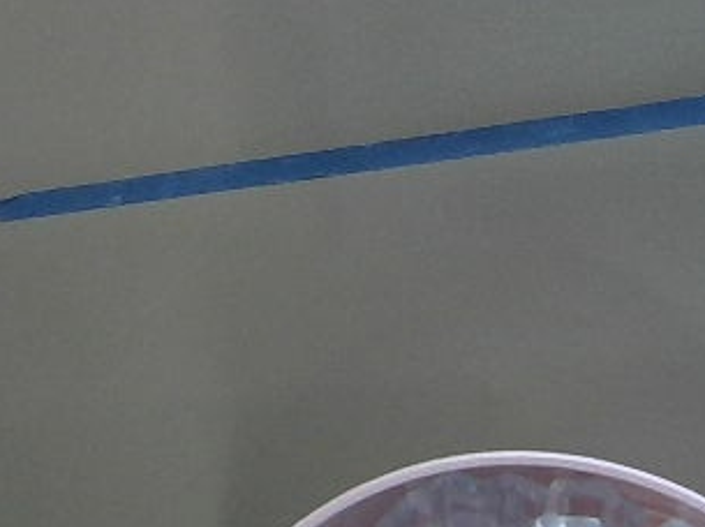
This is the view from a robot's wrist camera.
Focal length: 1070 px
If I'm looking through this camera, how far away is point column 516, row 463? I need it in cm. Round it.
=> 28 cm
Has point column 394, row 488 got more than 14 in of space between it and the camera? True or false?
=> false
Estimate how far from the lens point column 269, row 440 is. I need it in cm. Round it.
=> 40 cm
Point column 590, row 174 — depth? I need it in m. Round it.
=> 0.37 m
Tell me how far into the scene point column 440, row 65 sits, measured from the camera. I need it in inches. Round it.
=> 15 in
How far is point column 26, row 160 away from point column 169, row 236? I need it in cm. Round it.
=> 7 cm
